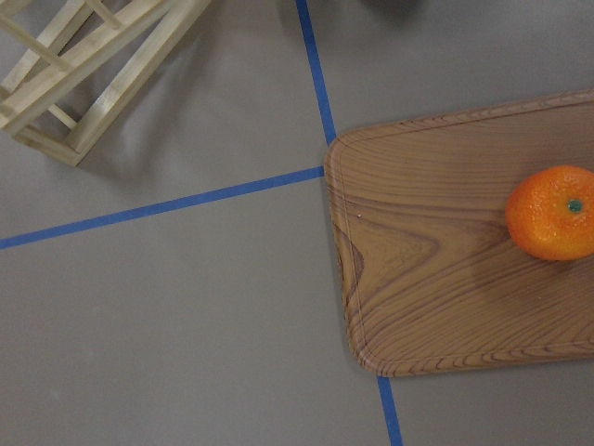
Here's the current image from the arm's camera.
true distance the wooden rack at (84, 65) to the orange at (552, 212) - 15.4 inches
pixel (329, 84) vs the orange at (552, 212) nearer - the orange at (552, 212)
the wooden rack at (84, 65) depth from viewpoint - 14.6 inches
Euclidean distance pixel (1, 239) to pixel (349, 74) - 15.3 inches
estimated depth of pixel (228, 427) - 15.2 inches
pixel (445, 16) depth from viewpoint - 15.7 inches
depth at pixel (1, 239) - 17.4 inches
